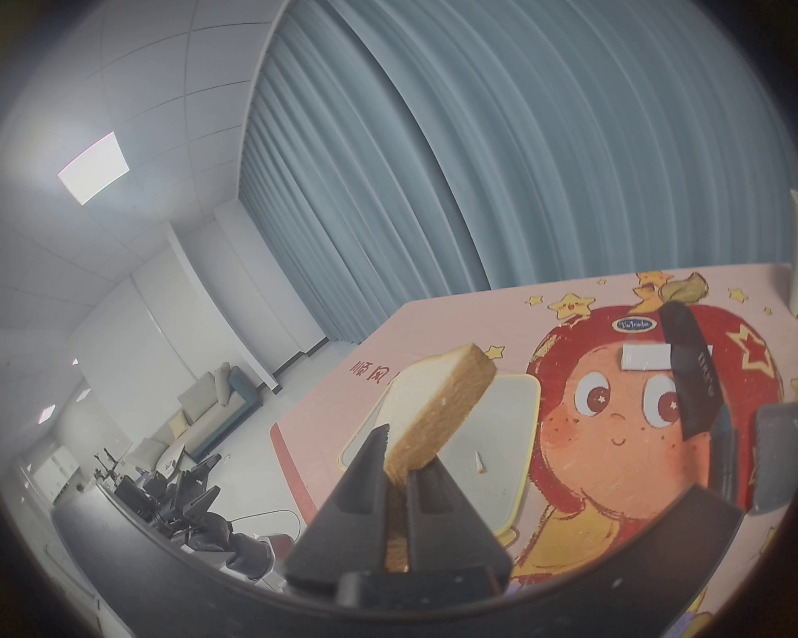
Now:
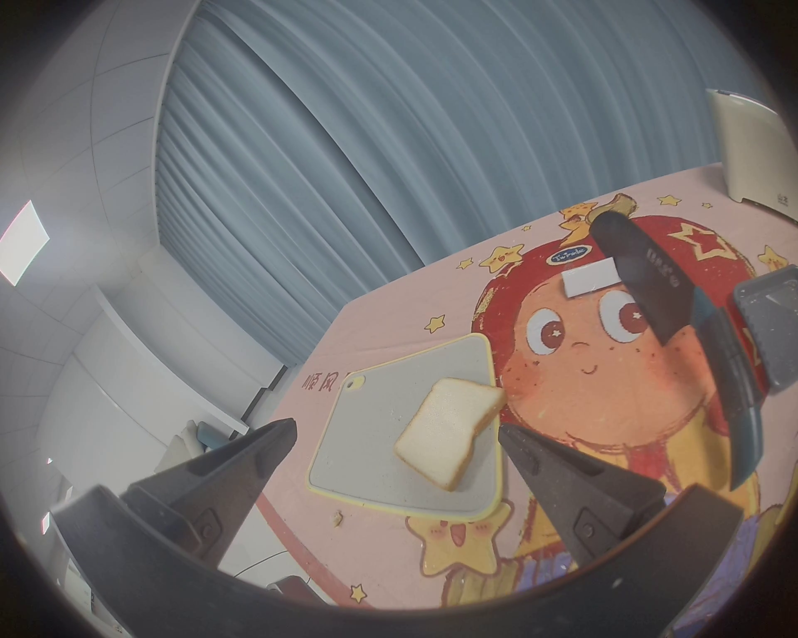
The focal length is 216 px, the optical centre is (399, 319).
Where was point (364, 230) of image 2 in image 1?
[438, 233]
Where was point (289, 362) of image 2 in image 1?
[331, 336]
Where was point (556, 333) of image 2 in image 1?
[601, 399]
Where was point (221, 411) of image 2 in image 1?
[257, 362]
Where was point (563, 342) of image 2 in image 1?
[605, 409]
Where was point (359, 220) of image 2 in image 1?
[435, 223]
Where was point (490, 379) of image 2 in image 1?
[533, 422]
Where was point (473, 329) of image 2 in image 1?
[528, 370]
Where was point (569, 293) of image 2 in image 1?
[623, 365]
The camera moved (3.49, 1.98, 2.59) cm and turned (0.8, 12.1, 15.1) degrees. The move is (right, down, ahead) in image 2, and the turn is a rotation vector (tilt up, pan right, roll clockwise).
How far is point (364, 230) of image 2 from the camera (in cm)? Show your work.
Match in image 1: (438, 233)
Lens distortion: small
Corrected for the turn = (438, 233) rotated by (-0.8, -12.1, -15.1) degrees = (369, 236)
Shift in y = 236 − 230 = 6 px, too small to triangulate
Estimated depth ≈ 103.7 cm
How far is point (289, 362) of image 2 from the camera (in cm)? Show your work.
Match in image 1: (331, 336)
Lens distortion: too large to triangulate
Estimated depth ≈ 305.9 cm
